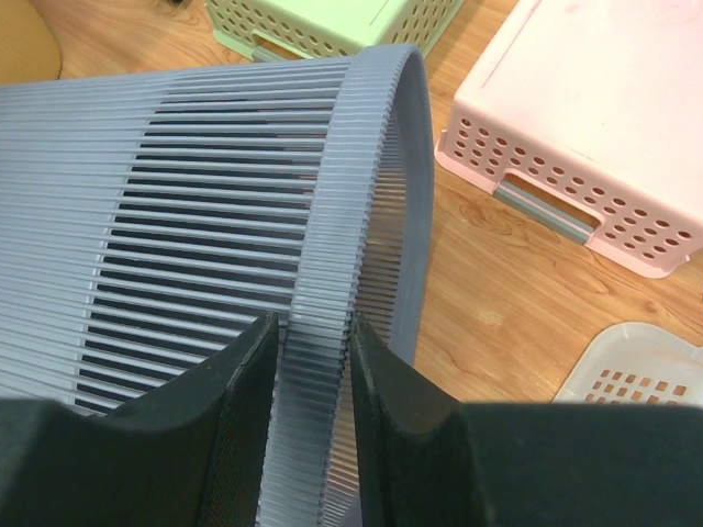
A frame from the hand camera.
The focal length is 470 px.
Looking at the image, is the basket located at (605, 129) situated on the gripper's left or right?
Right
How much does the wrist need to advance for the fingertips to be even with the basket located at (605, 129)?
18.4 cm
